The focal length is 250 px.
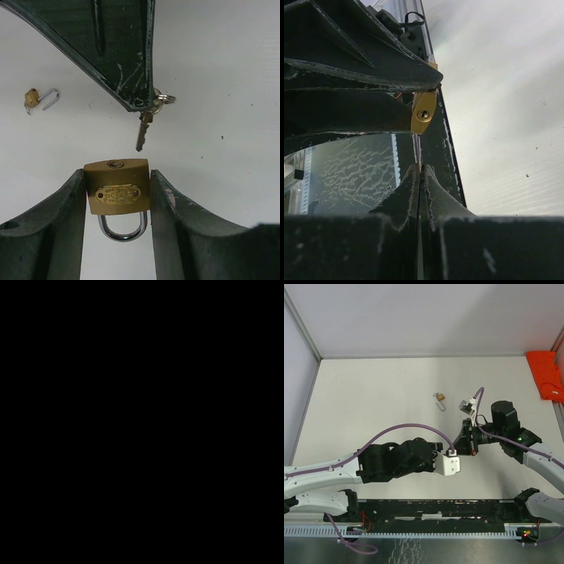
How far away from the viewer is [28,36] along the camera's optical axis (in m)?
0.476

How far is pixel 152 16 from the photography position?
0.109m

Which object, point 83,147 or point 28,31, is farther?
point 28,31

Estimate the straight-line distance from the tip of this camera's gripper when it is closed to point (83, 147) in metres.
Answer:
0.295

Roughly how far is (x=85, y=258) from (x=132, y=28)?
0.447 meters

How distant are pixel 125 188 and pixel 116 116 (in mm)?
259

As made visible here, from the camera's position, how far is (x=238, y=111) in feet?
0.993

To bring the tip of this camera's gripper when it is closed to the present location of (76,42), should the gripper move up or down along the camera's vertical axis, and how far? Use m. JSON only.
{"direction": "up", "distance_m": 0.060}

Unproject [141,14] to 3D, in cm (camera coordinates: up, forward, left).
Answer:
(5.4, 10.7, 0.0)

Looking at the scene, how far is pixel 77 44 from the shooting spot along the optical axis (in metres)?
0.106

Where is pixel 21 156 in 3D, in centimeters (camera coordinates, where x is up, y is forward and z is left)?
(-3.6, 52.3, 25.4)

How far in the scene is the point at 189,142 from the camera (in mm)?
336

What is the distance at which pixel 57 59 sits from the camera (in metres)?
0.442

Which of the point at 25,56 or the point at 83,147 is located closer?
the point at 83,147

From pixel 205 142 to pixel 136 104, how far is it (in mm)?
219

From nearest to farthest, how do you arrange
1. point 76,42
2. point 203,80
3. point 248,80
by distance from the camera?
1. point 76,42
2. point 248,80
3. point 203,80

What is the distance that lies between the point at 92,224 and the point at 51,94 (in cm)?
24.7

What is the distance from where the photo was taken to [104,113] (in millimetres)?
400

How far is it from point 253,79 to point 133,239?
0.224 meters

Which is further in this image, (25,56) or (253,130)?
(25,56)

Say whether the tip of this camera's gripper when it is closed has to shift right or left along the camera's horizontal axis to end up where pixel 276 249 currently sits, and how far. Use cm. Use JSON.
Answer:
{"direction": "right", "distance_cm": 3.0}

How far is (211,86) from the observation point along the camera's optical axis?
31.5 centimetres

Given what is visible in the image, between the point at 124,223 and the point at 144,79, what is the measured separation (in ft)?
1.067

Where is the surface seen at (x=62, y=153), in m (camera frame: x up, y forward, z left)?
(-0.024, 0.457, 0.143)

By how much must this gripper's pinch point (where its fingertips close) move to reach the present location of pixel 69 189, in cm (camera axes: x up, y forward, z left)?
(-0.3, -4.2, 1.8)

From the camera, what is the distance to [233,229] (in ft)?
0.235

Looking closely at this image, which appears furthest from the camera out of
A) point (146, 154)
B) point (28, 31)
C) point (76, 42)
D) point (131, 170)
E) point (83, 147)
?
point (28, 31)
